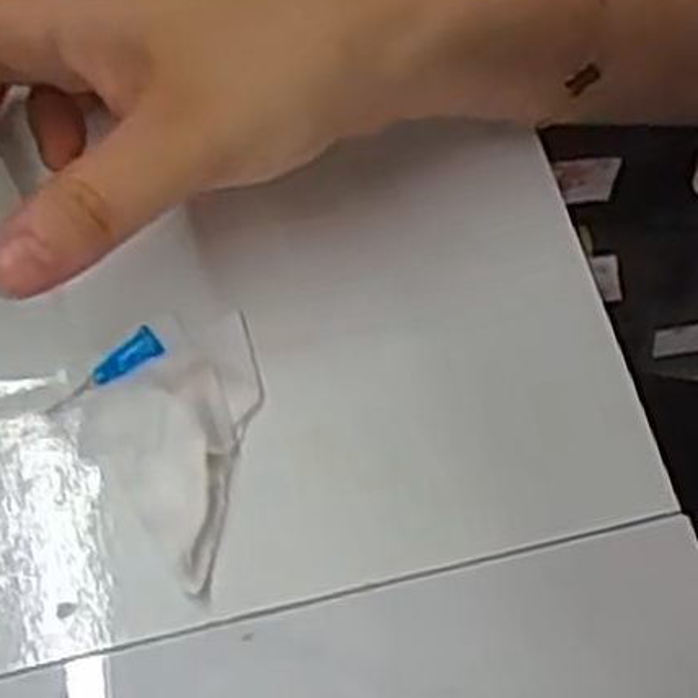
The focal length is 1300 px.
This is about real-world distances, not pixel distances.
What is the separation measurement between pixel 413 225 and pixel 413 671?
0.118 metres

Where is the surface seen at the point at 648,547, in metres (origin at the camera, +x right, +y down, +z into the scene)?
(0.067, 0.044, 0.286)

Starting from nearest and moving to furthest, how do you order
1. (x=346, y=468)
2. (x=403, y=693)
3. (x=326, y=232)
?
(x=403, y=693) < (x=346, y=468) < (x=326, y=232)

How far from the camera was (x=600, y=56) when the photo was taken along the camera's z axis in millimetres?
313

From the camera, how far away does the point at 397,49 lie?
0.919ft

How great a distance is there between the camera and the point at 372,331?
31.3cm

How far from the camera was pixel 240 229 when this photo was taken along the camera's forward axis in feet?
1.073

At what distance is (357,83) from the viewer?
27.9 centimetres

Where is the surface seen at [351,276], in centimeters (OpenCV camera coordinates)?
(0.1, -1.7, 32.4)

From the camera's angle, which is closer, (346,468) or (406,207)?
(346,468)

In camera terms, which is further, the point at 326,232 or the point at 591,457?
the point at 326,232

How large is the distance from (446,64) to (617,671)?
13.7 cm

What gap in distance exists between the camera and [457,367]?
31.1 cm

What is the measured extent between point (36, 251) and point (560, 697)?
14.2 cm

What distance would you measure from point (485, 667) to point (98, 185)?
128mm

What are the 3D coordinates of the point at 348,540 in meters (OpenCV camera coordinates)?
(0.000, 0.043, 0.288)

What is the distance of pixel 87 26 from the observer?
10.90 inches

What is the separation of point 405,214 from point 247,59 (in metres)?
0.075

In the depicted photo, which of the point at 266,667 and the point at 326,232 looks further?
the point at 326,232

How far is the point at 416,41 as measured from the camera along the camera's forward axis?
0.921ft

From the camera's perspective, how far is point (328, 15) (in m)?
0.280

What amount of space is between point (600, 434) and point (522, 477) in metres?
0.022

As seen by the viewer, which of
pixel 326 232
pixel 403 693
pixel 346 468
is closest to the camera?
pixel 403 693
